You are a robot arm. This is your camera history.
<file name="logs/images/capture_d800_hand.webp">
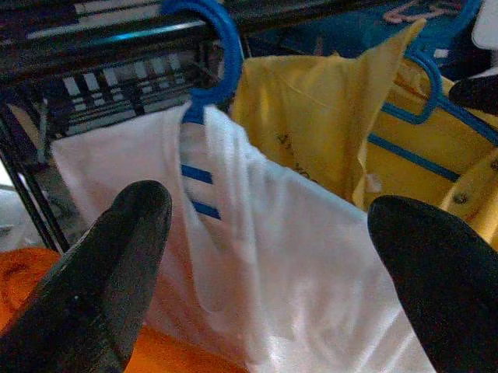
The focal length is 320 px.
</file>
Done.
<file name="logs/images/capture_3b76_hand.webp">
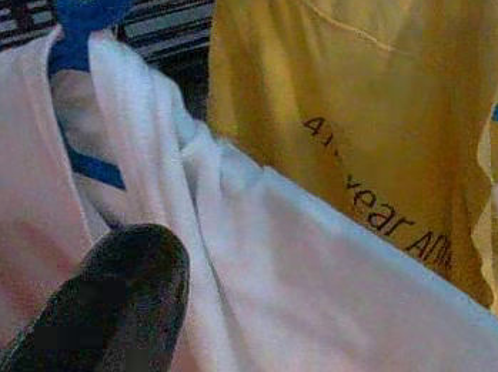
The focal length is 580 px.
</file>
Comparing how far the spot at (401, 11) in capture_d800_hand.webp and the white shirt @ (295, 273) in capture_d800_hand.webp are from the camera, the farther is the spot at (401, 11) in capture_d800_hand.webp.
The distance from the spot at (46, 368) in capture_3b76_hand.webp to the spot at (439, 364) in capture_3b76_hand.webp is 0.170 meters.
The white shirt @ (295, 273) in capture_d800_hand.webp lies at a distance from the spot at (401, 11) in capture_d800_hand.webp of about 0.594 meters.
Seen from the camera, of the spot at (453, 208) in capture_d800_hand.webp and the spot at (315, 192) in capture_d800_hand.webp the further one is the spot at (453, 208) in capture_d800_hand.webp.
